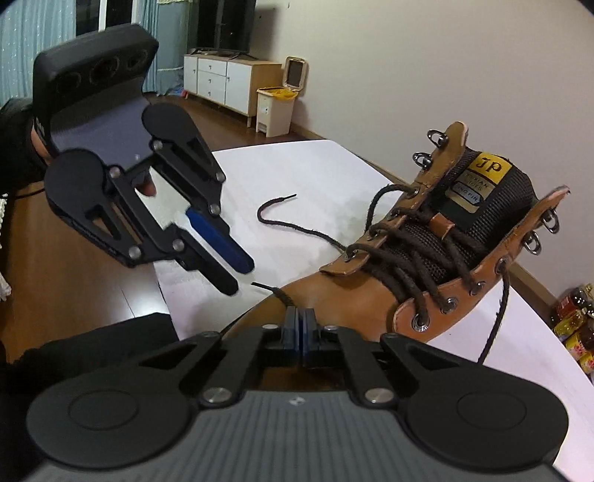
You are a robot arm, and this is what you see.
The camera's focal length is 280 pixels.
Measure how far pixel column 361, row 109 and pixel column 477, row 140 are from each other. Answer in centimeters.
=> Around 88.9 centimeters.
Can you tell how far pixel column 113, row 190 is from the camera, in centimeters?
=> Around 13.8 centimeters.
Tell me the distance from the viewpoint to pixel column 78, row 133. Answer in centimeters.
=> Around 11.9 centimeters.
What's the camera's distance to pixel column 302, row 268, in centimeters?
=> Around 25.4 centimeters.
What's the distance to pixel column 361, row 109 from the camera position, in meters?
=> Around 1.808 meters.
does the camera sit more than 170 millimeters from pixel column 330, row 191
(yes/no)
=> Yes.
